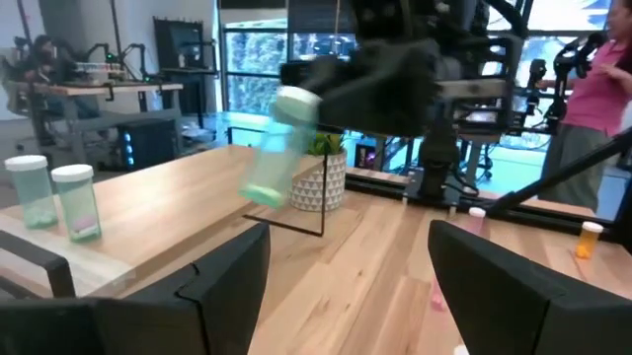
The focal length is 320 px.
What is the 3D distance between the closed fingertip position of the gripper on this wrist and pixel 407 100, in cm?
12.0

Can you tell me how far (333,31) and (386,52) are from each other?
4.417 metres

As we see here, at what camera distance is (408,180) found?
862mm

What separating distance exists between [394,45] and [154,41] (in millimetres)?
4632

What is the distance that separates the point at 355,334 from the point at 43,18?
5002mm

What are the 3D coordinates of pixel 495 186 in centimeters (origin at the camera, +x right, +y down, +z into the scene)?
(163.2, 5.8, 295.3)

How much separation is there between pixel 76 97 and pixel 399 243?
3486 mm

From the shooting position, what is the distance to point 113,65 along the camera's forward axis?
332.4 centimetres

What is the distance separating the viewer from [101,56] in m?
3.296

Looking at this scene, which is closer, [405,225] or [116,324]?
[116,324]

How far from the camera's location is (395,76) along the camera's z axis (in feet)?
0.621

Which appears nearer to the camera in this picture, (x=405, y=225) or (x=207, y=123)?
(x=405, y=225)

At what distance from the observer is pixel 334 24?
416.8cm

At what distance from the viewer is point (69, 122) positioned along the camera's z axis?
2.811 meters

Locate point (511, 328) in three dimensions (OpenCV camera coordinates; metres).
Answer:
(0.041, 0.031, 0.067)

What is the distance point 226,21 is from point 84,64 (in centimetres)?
223.0

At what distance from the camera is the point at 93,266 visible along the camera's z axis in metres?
0.239

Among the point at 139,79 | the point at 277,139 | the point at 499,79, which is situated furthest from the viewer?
the point at 139,79

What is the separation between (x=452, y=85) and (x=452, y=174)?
2.044 ft

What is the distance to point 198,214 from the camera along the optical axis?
1.079 ft

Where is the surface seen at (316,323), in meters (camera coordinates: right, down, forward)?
(-0.003, 0.176, 0.392)

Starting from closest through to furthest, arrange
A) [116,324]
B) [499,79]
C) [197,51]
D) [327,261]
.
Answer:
[116,324], [499,79], [327,261], [197,51]

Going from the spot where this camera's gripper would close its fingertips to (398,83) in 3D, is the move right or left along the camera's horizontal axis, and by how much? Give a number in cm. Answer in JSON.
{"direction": "right", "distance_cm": 3.7}

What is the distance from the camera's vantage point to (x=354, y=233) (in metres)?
0.613

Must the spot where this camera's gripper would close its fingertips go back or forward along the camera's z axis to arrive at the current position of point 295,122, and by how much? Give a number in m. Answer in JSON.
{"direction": "forward", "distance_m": 0.061}

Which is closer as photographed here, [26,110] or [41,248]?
[41,248]

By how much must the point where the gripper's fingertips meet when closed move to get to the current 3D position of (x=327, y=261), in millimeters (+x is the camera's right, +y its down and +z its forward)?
(3, 113, 410)
